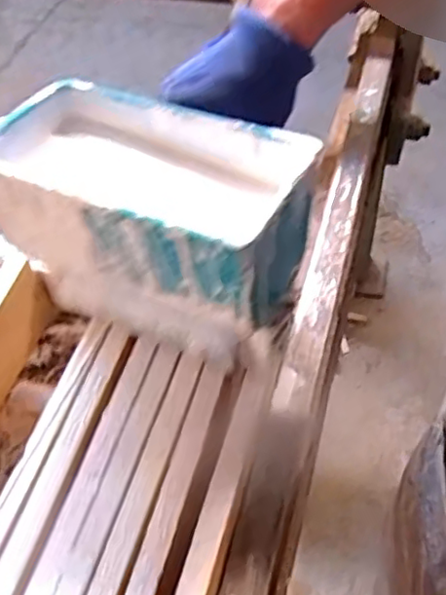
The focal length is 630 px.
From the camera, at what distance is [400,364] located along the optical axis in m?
1.485

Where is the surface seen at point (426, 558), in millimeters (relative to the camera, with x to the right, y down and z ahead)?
(166, 214, 499)

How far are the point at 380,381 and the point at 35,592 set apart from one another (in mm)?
1206

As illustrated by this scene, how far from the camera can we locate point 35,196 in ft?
1.148

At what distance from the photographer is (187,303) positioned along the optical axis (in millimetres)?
364

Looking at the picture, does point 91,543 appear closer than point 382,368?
Yes

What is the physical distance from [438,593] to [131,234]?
366 mm

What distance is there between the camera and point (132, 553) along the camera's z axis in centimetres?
37.0

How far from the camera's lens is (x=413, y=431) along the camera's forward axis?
1.368 metres

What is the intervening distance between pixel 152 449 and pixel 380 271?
135.9 cm

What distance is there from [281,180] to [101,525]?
0.237m

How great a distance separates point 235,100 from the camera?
0.405 m

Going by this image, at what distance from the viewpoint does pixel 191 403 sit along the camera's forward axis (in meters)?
0.426

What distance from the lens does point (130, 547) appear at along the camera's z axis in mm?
373

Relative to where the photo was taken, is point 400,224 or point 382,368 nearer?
point 382,368

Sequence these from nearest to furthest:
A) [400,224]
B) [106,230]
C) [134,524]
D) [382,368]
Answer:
1. [106,230]
2. [134,524]
3. [382,368]
4. [400,224]

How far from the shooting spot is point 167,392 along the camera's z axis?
43.7 centimetres

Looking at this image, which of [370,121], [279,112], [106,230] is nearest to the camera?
[106,230]

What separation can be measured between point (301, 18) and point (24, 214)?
20.8 centimetres

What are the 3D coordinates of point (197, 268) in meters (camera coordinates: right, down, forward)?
(-0.013, -0.015, 0.330)

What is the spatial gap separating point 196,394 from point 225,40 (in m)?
0.234

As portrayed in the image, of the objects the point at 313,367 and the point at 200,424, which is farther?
the point at 313,367

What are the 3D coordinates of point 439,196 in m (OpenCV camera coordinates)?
(0.647, -0.301, 1.877)
